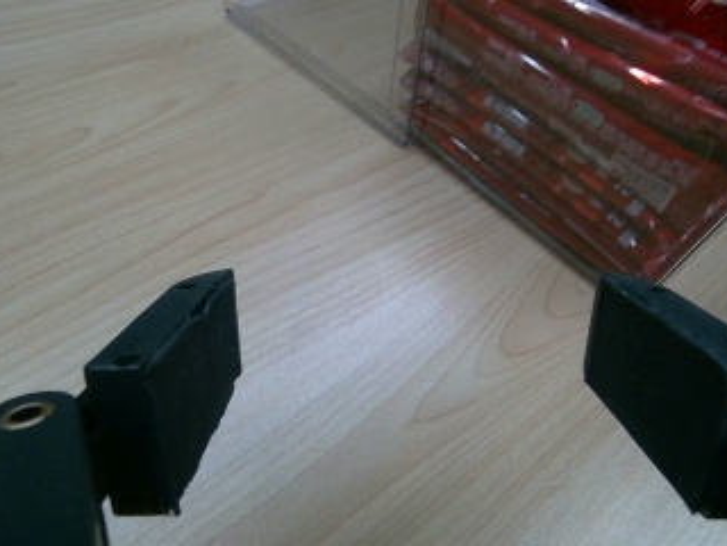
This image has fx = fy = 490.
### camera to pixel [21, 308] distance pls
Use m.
0.186m

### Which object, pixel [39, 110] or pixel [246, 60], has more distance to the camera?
pixel [246, 60]

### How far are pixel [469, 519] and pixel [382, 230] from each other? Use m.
0.123m

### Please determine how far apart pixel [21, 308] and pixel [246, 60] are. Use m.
0.200m

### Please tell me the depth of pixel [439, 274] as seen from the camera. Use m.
0.212m

